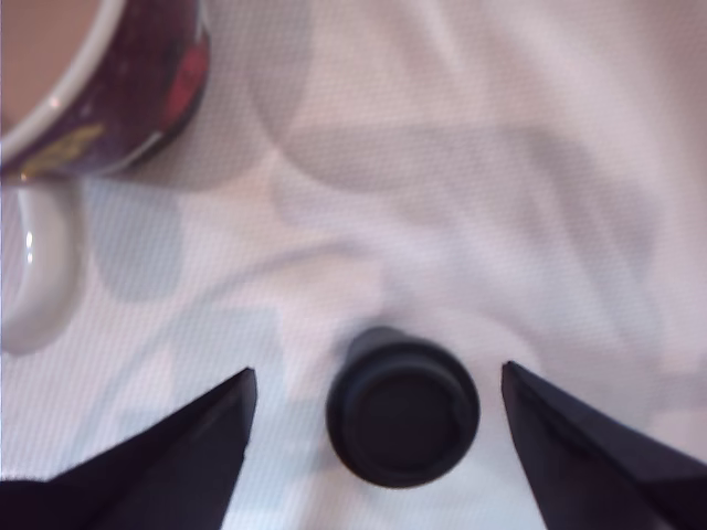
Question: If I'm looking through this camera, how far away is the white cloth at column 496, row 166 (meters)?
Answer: 0.173 meters, roughly.

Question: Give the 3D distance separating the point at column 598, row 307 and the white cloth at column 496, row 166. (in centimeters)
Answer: My estimate is 6.4 centimeters.

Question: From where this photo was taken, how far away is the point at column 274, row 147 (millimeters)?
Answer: That's 163 millimeters.

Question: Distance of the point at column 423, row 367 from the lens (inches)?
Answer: Approximately 5.4 inches.

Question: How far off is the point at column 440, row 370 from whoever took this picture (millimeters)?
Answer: Depth: 138 millimeters.

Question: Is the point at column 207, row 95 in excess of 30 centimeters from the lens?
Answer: no

